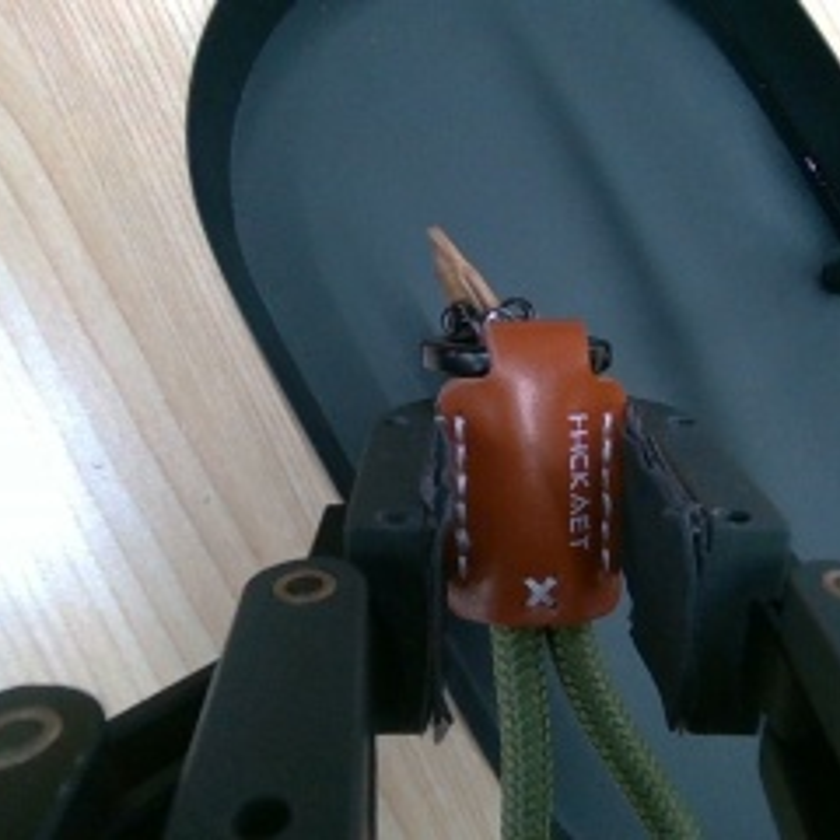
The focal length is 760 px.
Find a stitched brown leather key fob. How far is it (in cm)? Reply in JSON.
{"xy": [533, 418], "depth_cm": 8.4}
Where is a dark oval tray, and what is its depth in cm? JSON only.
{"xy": [635, 145], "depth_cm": 21.2}
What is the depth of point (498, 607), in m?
0.087
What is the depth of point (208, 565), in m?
0.205
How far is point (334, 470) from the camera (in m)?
0.206
